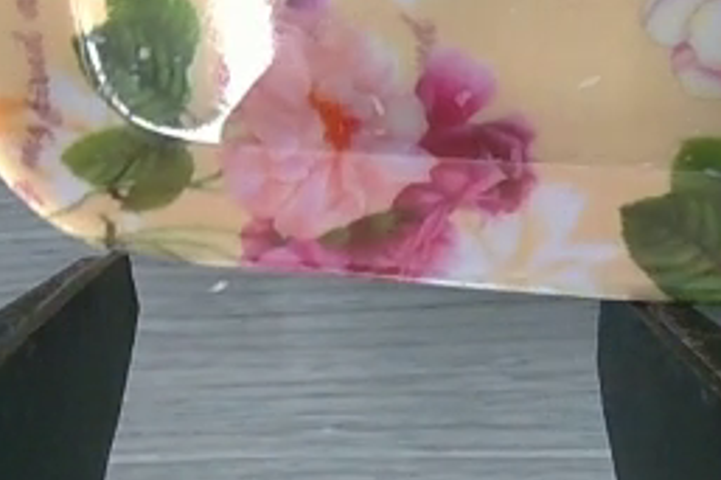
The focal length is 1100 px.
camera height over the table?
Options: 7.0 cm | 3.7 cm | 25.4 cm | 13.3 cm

13.3 cm

